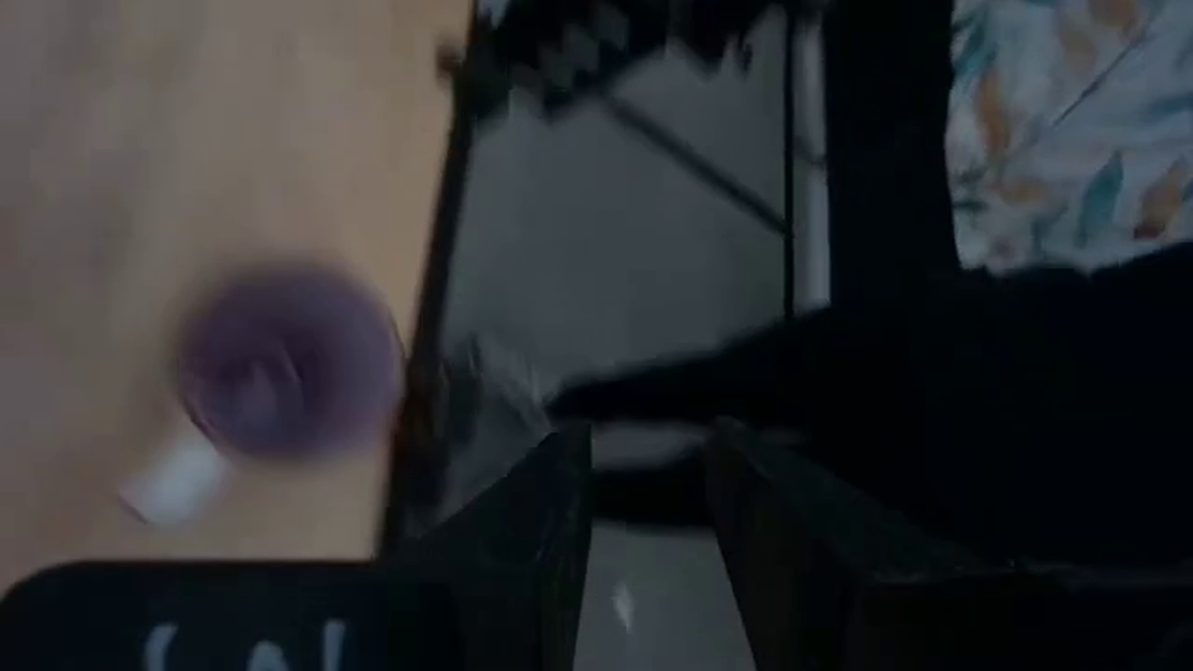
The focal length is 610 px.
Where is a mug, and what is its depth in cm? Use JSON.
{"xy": [289, 364], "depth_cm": 32.6}
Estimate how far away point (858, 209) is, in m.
2.345
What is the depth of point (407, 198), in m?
0.397
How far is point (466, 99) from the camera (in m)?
0.438
